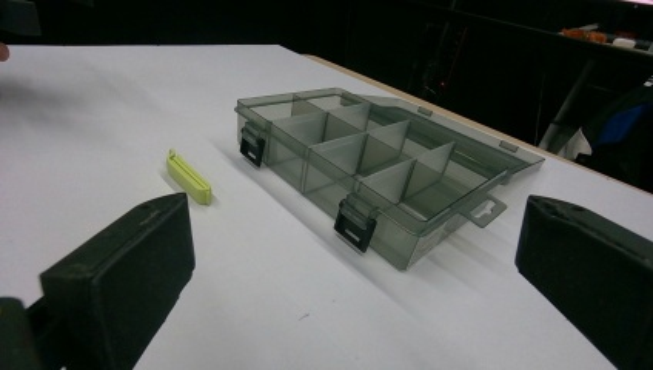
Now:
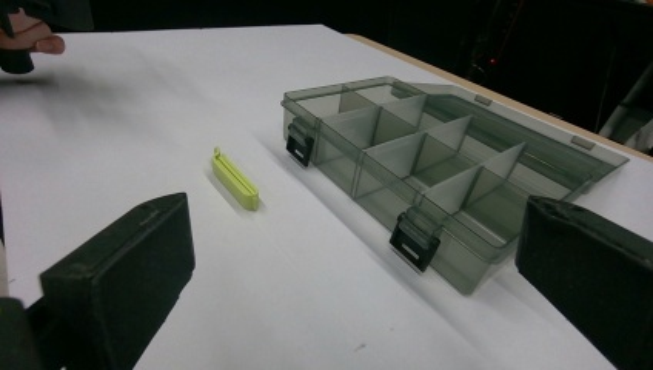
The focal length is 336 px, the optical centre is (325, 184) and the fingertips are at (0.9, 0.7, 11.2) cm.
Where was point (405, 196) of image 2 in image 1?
[347, 186]
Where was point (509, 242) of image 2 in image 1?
[432, 217]
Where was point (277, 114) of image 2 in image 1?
[232, 121]
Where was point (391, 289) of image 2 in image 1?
[335, 268]
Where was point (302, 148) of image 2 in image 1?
[254, 149]
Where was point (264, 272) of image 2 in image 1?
[215, 257]
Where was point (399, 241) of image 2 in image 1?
[343, 227]
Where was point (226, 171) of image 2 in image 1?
[180, 169]
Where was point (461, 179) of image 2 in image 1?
[397, 171]
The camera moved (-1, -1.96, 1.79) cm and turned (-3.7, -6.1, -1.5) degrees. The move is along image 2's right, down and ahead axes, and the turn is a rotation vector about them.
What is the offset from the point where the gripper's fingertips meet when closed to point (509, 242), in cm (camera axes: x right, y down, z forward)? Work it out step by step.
Match in image 1: (432, 217)
Lens distortion: small
Corrected for the turn = (432, 217) rotated by (3.7, 6.1, 1.5) degrees = (472, 199)
Parallax in y = 199 - 242 = -43 px
Pixels from centre = 199 - 184 = 15 px
Depth = (focal length * move down - pixels from centre * move ahead) / parallax = (336 * (-1.96) - 15 * 1.79) / (-43) = (-658.56 - 26.85) / (-43) = -685.41 / (-43) = 15.9 cm
Right of the camera = (x - centre x) * depth / focal length = (509 - 325) * 15.9 / 336 = 8.7 cm
Down from the camera = (y - centre y) * depth / focal length = (242 - 184) * 15.9 / 336 = 2.7 cm
From the fingertips = (right, down, depth) - fingertips = (8.7, 2.7, 15.9) - (0.9, 0.7, 11.2) = (7.8, 2.0, 4.7) cm
Between the fingers? no
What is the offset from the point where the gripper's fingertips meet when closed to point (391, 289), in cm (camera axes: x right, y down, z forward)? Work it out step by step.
Match in image 1: (335, 268)
Lens distortion: small
Corrected for the turn = (335, 268) rotated by (3.7, 6.1, 1.5) degrees = (369, 247)
Parallax in y = 247 - 289 = -42 px
Pixels from centre = 247 - 184 = 63 px
Depth = (focal length * move down - pixels from centre * move ahead) / parallax = (336 * (-1.96) - 63 * 1.79) / (-42) = (-658.56 - 112.77) / (-42) = -771.33 / (-42) = 18.4 cm
Right of the camera = (x - centre x) * depth / focal length = (391 - 325) * 18.4 / 336 = 3.6 cm
Down from the camera = (y - centre y) * depth / focal length = (289 - 184) * 18.4 / 336 = 5.7 cm
From the fingertips = (right, down, depth) - fingertips = (3.6, 5.7, 18.4) - (0.9, 0.7, 11.2) = (2.7, 5.0, 7.2) cm
Between the fingers? no
